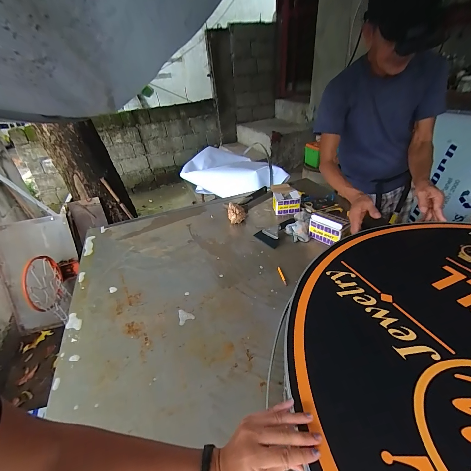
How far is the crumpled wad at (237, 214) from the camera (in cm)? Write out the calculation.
Edges: (236, 203), (236, 224)
Physical span across the view ≈ 9.3 cm
Span in the image = 224 - 203 = 21 px
Focal length ≈ 250 px
Depth = focal length × physical span / span in the image = 250 × 9.3 / 21 = 110.7 cm
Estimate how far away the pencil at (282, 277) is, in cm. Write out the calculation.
Edges: (277, 266), (286, 285)
Physical span across the view ≈ 6.7 cm
Span in the image = √((286 - 277)² + (285 - 266)²) = 21 px
Depth = focal length × physical span / span in the image = 250 × 6.7 / 21 = 79.8 cm
